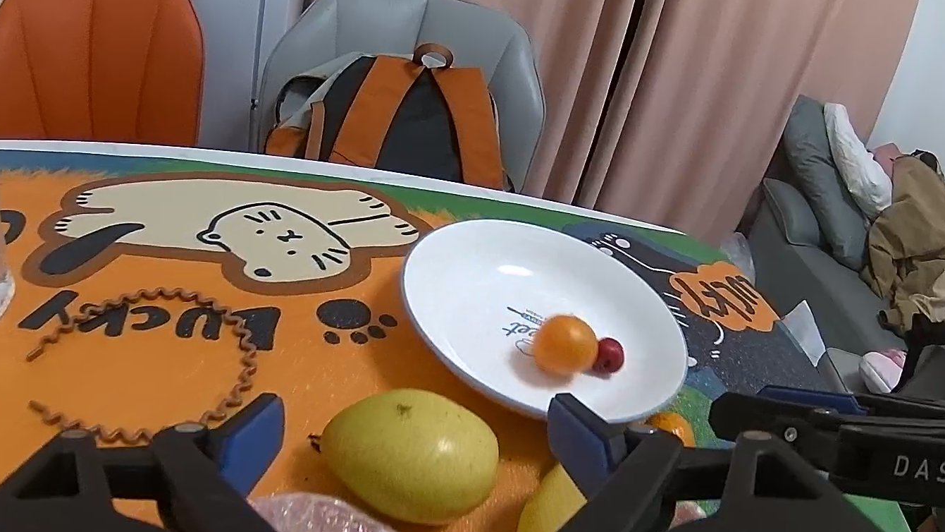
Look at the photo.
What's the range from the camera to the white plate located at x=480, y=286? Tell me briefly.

It's roughly 39.0 cm from the lens.

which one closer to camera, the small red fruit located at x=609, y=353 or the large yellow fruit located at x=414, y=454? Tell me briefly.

the large yellow fruit

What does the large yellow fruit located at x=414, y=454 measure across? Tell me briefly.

It measures about 7.4 cm.

